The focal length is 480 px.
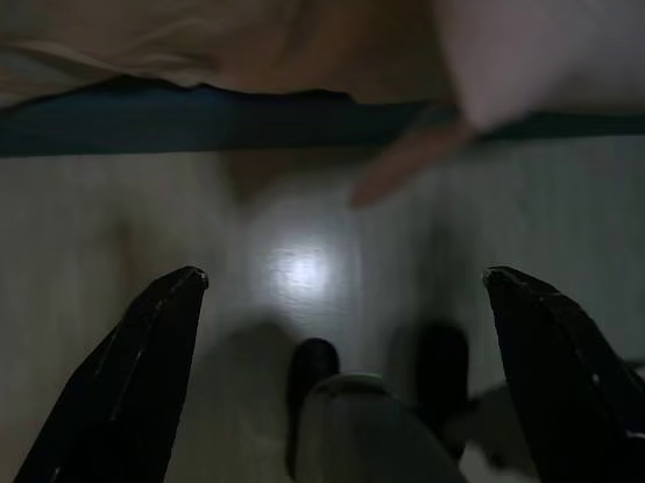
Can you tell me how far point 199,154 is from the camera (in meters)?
0.640

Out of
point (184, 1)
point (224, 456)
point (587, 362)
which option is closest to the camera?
point (587, 362)

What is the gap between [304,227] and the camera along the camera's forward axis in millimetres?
654

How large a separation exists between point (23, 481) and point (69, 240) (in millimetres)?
628

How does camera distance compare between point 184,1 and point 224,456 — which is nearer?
point 184,1

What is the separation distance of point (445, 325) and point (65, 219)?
1.754ft

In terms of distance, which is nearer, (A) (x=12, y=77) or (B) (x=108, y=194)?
(A) (x=12, y=77)

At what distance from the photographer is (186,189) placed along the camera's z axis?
0.636 m

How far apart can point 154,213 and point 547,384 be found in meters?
0.609

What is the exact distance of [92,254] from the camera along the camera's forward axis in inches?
24.27

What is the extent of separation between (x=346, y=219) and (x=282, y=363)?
0.705ft

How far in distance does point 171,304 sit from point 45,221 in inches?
24.42

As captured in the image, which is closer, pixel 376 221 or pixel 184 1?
pixel 184 1

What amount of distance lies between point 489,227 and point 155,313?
669mm

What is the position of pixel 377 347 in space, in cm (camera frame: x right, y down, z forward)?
(7.6, 14.6, 65.7)

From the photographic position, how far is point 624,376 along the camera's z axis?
0.073 meters

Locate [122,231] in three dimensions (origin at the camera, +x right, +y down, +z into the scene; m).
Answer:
(-0.266, -0.014, 0.623)

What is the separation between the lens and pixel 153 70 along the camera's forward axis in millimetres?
281

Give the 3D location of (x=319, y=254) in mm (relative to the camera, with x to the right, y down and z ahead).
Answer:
(-4, 17, 654)

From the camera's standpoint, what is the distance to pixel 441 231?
26.81 inches

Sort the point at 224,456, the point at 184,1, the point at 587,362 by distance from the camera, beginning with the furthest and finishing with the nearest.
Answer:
the point at 224,456
the point at 184,1
the point at 587,362

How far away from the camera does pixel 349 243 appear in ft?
2.167

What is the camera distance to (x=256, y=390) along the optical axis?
2.075 feet
